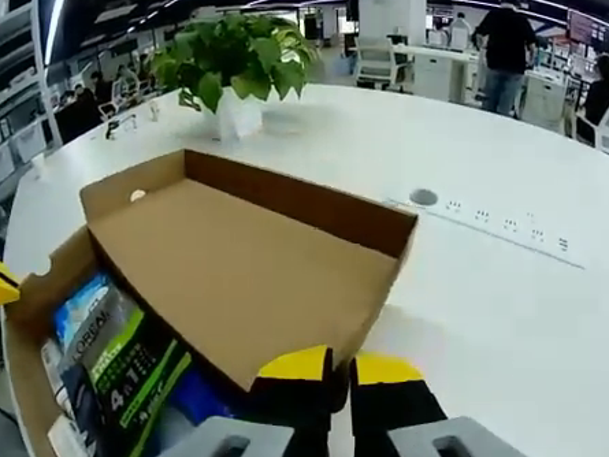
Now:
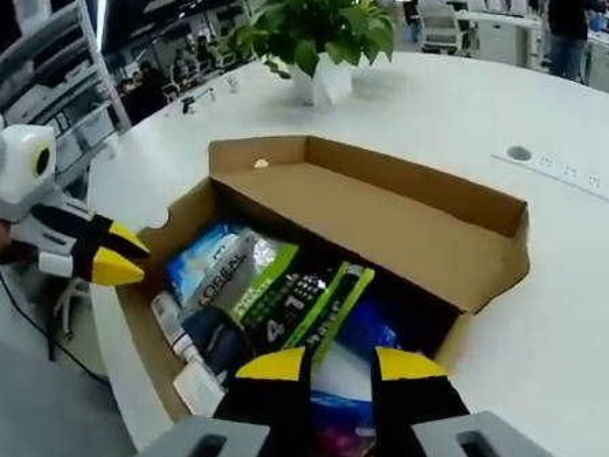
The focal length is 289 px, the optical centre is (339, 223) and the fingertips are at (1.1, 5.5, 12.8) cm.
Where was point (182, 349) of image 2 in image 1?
[62, 401]
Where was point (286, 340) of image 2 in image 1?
[124, 411]
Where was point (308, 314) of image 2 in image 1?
[142, 387]
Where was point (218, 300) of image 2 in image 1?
[85, 357]
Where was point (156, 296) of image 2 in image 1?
[45, 344]
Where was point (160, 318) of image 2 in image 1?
[47, 366]
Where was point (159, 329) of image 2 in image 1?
[46, 377]
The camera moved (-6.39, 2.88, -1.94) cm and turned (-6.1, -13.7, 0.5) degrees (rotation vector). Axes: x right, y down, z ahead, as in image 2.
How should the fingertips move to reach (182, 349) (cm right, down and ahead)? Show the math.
Match in image 1: (62, 401)
Lens distortion: too large to triangulate
Depth by eye ≈ 21.2 cm
Right of the camera ≈ -13.9 cm
Down from the camera ≈ 11.2 cm
From the fingertips = (right, down, depth) - fingertips = (-13.9, 11.2, 21.2) - (1.1, 5.5, 12.8) = (-15.0, 5.7, 8.4) cm
If I closed now, would that point be between the fingertips? no
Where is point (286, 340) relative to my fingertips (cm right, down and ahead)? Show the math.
Match in image 1: (124, 411)
Lens distortion: too large to triangulate
Depth by eye ≈ 16.5 cm
Right of the camera ≈ -3.2 cm
Down from the camera ≈ 7.1 cm
From the fingertips = (right, down, depth) - fingertips = (-3.2, 7.1, 16.5) - (1.1, 5.5, 12.8) = (-4.3, 1.6, 3.7) cm
If I closed now, would that point be between the fingertips? no
